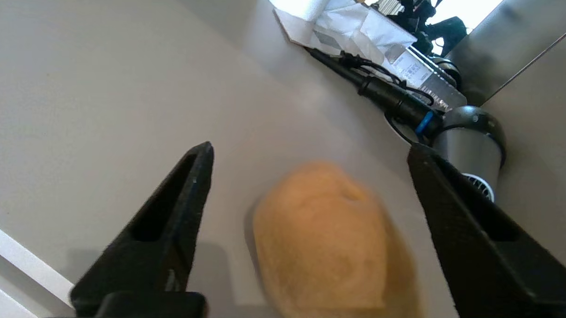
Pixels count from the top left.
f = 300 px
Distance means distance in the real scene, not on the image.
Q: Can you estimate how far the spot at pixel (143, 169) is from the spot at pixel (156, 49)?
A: The direct distance between the spot at pixel (156, 49) and the spot at pixel (143, 169) works out to 4.1 inches.
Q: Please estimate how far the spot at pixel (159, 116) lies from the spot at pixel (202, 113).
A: The 3D distance between the spot at pixel (159, 116) and the spot at pixel (202, 113) comes to 1.1 inches.
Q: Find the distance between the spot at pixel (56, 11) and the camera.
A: The spot at pixel (56, 11) sits 7.2 inches from the camera.
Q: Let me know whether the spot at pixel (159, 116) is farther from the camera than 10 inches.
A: no
